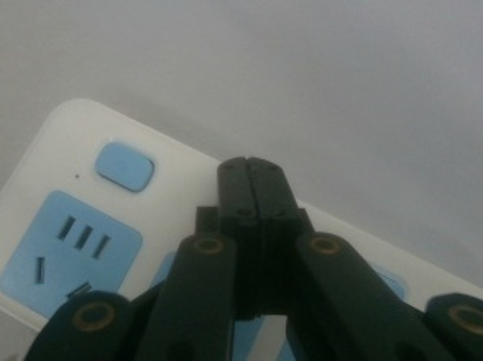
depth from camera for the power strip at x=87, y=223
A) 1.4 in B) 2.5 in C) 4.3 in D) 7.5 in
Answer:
C
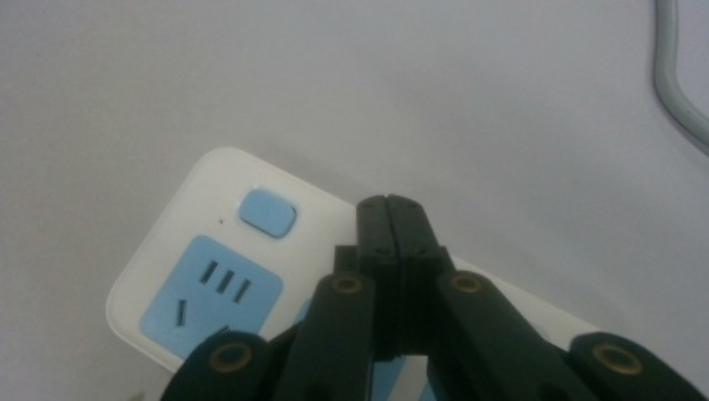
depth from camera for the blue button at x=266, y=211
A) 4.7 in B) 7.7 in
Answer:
A
